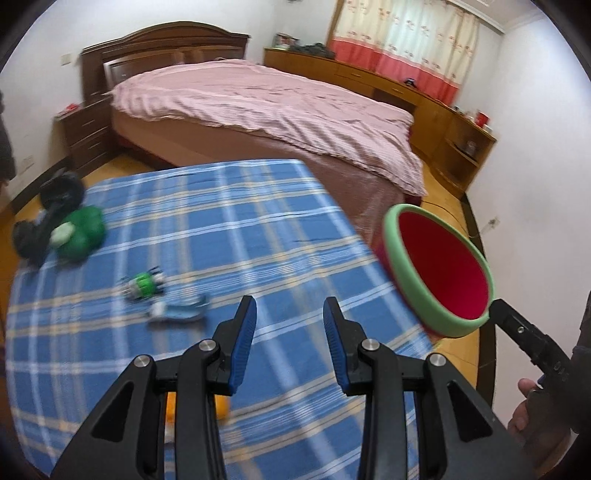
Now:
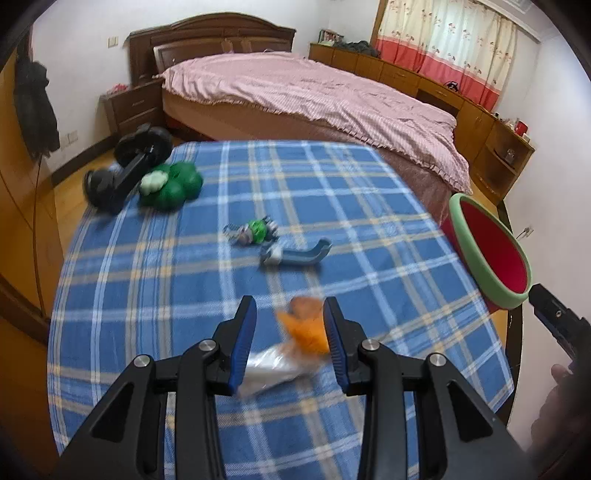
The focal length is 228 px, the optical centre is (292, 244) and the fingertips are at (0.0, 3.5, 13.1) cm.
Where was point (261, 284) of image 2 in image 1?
[150, 342]
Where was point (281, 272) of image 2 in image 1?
[170, 329]
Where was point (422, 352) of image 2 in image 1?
[330, 413]
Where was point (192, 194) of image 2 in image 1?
[96, 243]
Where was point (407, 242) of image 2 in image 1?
[320, 279]
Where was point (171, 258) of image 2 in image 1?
[77, 314]
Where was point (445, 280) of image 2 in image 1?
[371, 320]
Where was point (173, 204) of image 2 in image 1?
[79, 256]
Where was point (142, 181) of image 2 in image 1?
[52, 235]
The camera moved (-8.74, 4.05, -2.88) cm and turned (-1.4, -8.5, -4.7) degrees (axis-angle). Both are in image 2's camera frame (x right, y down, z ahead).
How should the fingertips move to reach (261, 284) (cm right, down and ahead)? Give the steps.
Same point in image 1: (150, 342)
Lens distortion: too large to triangulate
Depth by eye ~ 22.1 cm
Right of the camera = (x - centre x) * depth / focal length = (261 - 292) * 22.1 / 228 = -3.0 cm
Down from the camera = (y - centre y) * depth / focal length = (284 - 244) * 22.1 / 228 = 3.9 cm
From the fingertips = (right, down, depth) - fingertips = (-3.0, 3.9, 22.1) - (0.0, 3.5, 13.1) = (-3.0, 0.4, 9.0) cm
Would the fingertips close on that exact spot? no
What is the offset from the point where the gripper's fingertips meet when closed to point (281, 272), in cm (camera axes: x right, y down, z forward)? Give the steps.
Same point in image 1: (170, 329)
Lens distortion: too large to triangulate
Depth by eye ~ 23.3 cm
Right of the camera = (x - centre x) * depth / focal length = (281 - 292) * 23.3 / 228 = -1.1 cm
Down from the camera = (y - centre y) * depth / focal length = (272 - 244) * 23.3 / 228 = 2.9 cm
From the fingertips = (right, down, depth) - fingertips = (-1.1, 2.9, 23.3) - (0.0, 3.5, 13.1) = (-1.1, -0.6, 10.2) cm
Would the fingertips close on that exact spot? no
